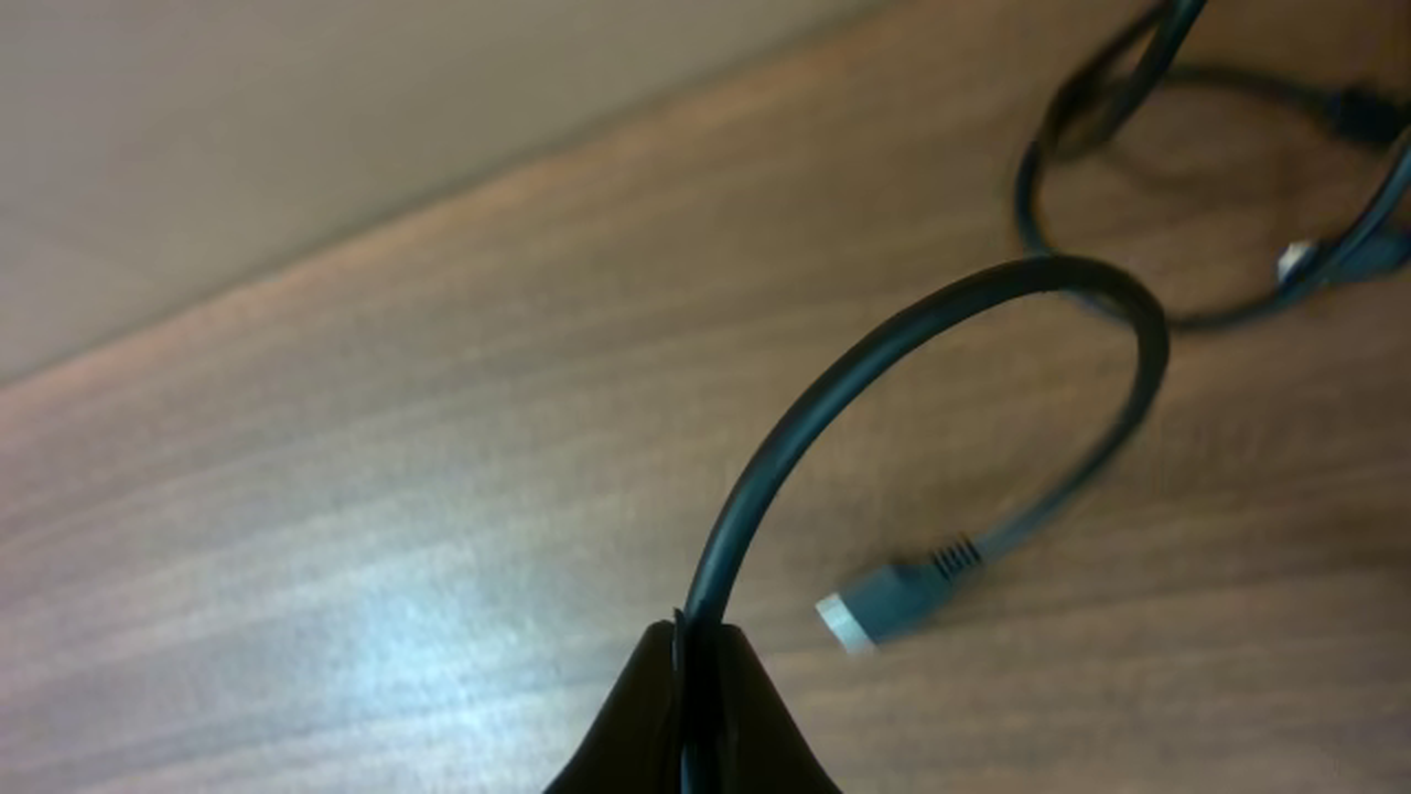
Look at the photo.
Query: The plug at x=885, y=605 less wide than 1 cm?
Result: No.
